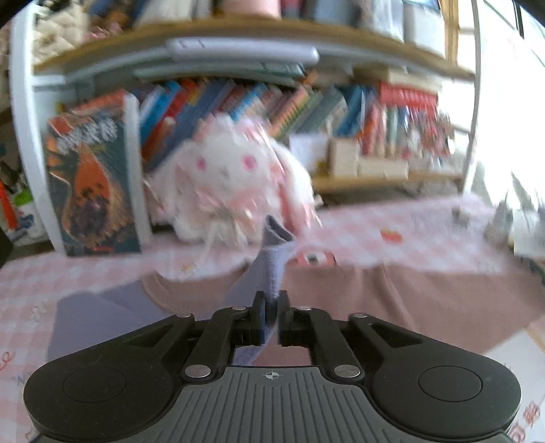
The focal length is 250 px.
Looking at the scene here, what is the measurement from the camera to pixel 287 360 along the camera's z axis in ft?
0.657

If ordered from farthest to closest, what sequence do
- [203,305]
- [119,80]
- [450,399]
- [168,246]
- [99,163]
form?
[119,80] > [168,246] > [99,163] > [203,305] > [450,399]

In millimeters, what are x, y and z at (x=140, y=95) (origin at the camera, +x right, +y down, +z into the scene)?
(-223, -235, 339)

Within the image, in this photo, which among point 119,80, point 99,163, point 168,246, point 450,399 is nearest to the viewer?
point 450,399

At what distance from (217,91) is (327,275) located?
340 millimetres

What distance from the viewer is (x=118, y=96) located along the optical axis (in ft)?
0.836

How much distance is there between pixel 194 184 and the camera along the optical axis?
315 millimetres

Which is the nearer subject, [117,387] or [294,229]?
[117,387]

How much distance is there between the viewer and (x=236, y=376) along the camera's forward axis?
0.189ft

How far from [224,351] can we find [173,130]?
403 mm

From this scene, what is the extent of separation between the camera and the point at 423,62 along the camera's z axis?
400 mm

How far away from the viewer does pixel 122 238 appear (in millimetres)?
316

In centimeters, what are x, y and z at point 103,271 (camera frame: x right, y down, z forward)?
(-24.1, 5.2, 30.2)

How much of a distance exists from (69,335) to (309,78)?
0.549 metres

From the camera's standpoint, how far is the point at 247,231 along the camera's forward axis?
336 millimetres

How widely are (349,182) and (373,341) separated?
16.81 inches

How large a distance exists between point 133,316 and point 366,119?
517 mm

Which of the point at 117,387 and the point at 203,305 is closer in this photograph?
the point at 117,387

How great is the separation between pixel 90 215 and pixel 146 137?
163 millimetres

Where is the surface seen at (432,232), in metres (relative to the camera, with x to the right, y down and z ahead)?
(0.276, -0.004, 0.379)

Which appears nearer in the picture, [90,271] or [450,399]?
[450,399]

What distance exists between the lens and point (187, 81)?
357mm

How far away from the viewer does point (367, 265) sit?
1.036ft
